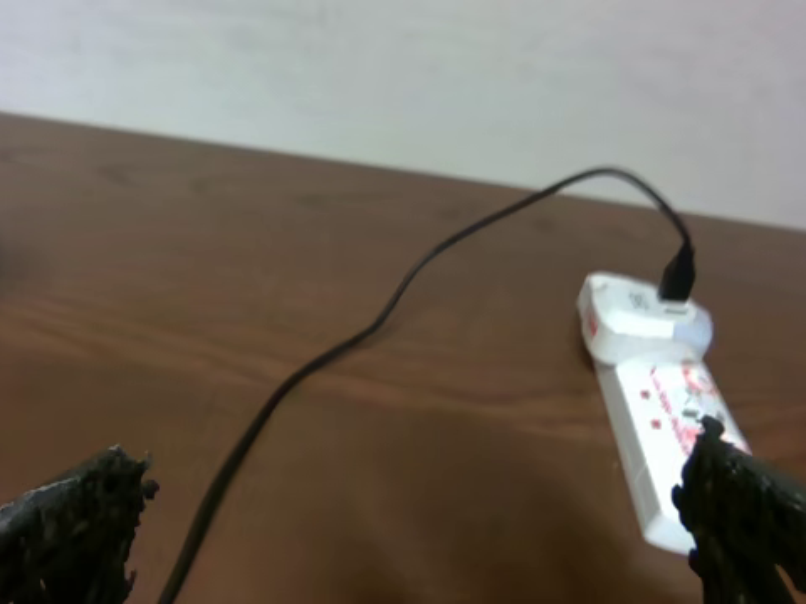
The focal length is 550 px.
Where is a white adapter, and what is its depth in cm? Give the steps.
Position in the image: (647, 334)
Endpoints: (612, 422), (718, 390)
Span in the image = √((718 - 612)² + (422 - 390)²) = 111 px
True span ≈ 6.4 cm
Depth = focal length · true span / span in the image = 550 · 6.4 / 111 = 31.7 cm
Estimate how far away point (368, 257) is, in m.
0.44
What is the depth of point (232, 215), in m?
0.48
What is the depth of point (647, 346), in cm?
31.6
